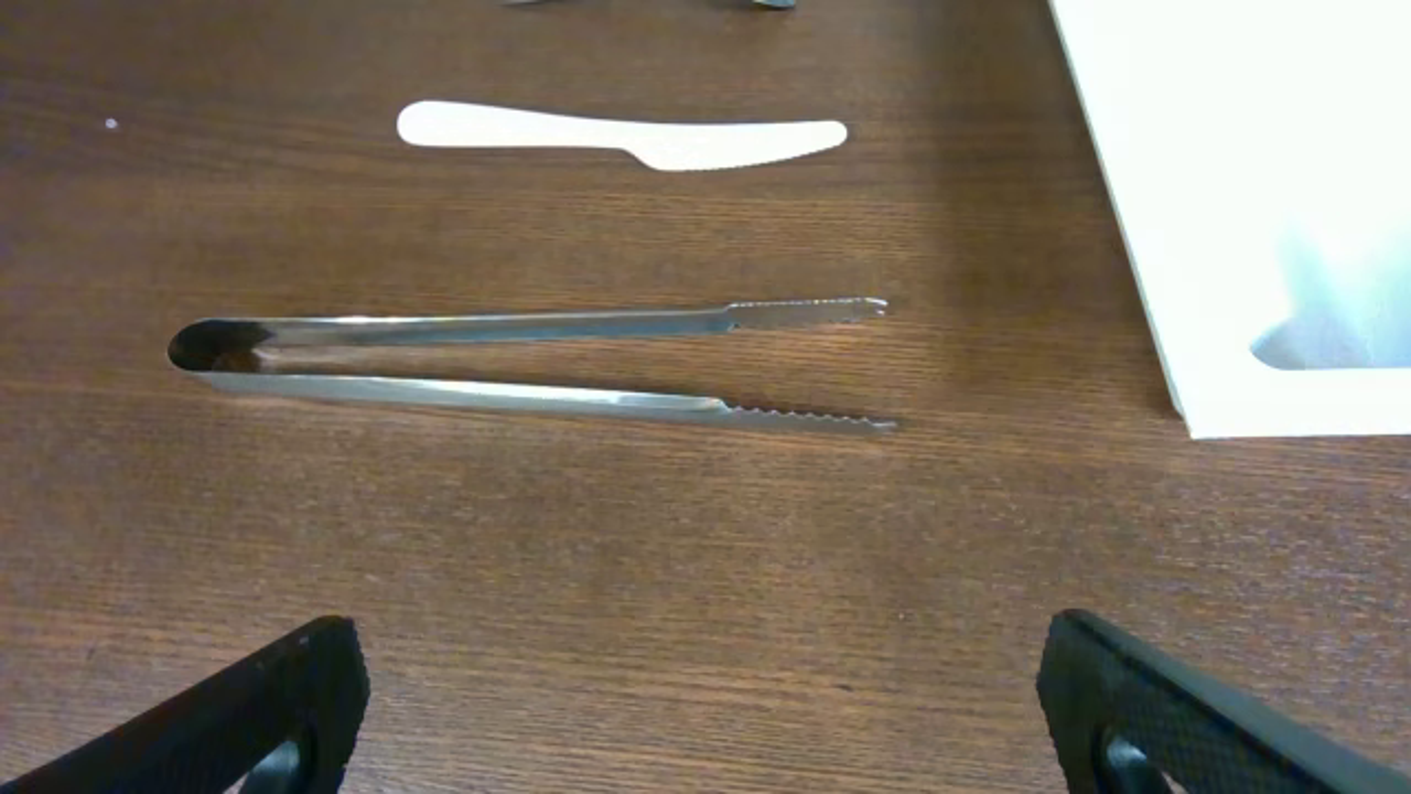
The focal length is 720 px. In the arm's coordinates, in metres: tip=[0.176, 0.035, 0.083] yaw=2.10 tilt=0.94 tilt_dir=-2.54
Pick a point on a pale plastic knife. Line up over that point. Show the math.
Pale plastic knife: pixel (673, 146)
Going straight down, the gripper lands at: (740, 707)
Error right in the picture ≈ -0.023 m
Error up in the picture ≈ 0.192 m
Picture right, in the arm's axes = (cos(yaw), sin(yaw)) = (cos(2.10), sin(2.10)) = (-0.505, 0.863)
Picture up, in the arm's axes = (-sin(yaw), cos(yaw)) = (-0.863, -0.505)
Move = error right · picture right + error up · picture up = -0.023 · (-0.505, 0.863) + 0.192 · (-0.863, -0.505) = (-0.154, -0.117) m
Goal = tip + move = (0.176, 0.035) + (-0.154, -0.117) = (0.022, -0.082) m
Distance to move = √((-0.154)² + (-0.117)²) = 0.193 m
Lined up before moving (within 0.02 m)? 0.193 ≥ 0.02, so no
